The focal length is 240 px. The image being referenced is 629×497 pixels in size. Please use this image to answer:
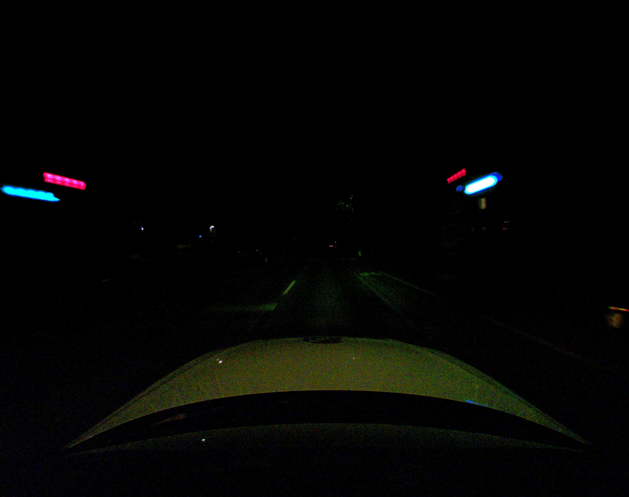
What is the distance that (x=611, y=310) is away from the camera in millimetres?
3966

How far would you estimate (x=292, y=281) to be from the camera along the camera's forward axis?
10151 millimetres

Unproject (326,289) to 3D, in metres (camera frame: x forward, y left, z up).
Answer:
(8.27, -0.26, -1.49)

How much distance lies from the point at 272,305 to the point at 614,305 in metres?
6.85

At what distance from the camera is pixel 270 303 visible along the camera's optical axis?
249 inches

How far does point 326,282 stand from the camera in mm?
10159

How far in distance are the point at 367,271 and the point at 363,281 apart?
290 centimetres

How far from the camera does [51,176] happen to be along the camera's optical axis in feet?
14.4

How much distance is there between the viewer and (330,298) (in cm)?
691

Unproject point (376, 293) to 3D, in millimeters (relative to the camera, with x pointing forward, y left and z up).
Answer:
(7188, -1761, -1398)

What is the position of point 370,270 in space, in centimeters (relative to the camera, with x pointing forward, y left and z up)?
(1251, -276, -125)

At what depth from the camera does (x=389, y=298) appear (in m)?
6.27

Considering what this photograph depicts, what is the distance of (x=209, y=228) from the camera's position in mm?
52802

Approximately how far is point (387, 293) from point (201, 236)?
49.5 meters

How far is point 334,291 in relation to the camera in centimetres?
785
